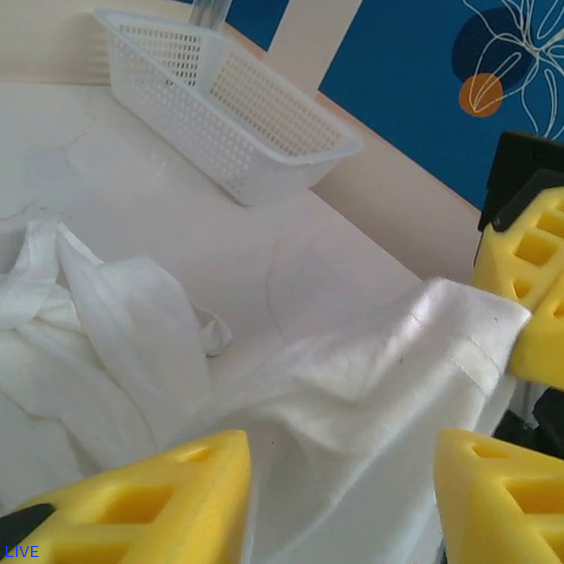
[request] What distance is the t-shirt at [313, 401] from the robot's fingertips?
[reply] The fingertips are 0.6 inches from the t-shirt at [313, 401].
